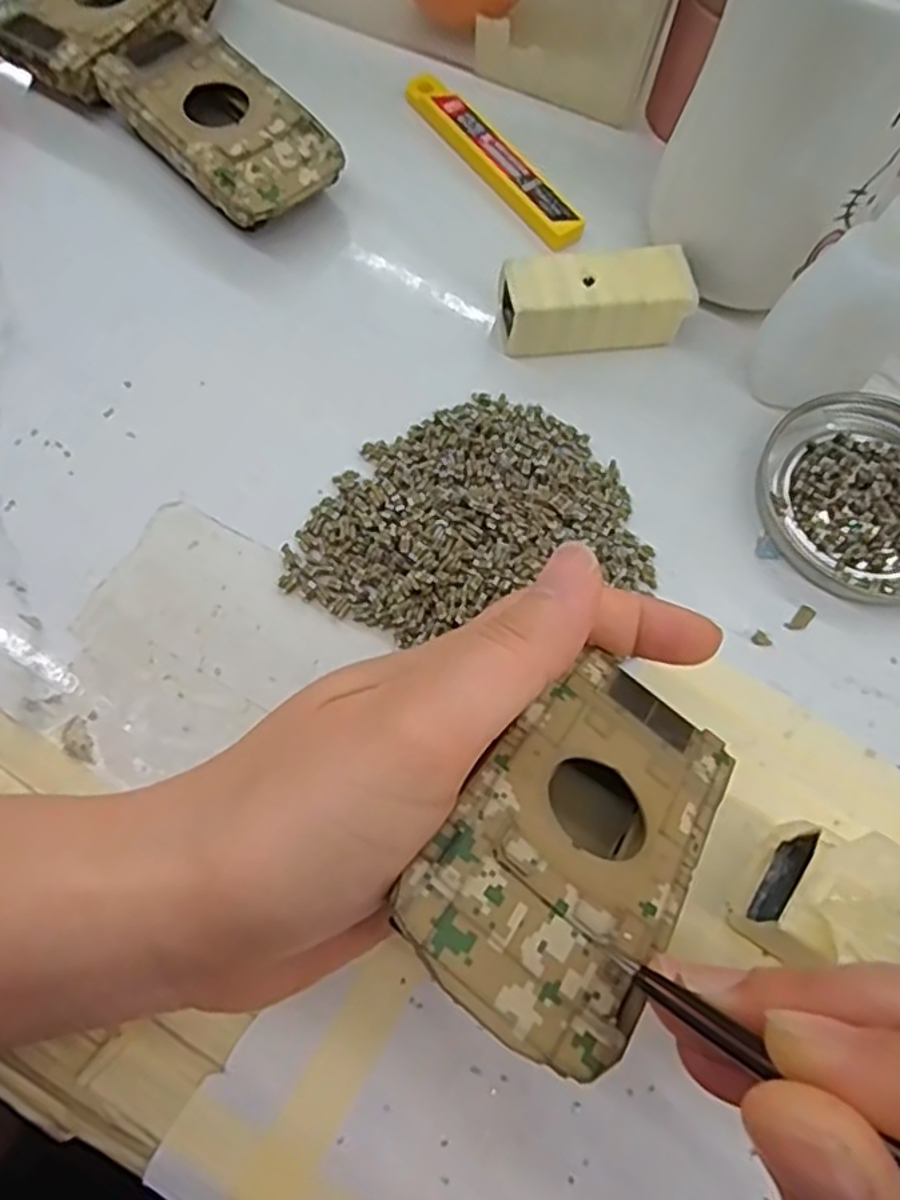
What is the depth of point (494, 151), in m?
0.32
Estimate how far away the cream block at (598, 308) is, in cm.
28.9
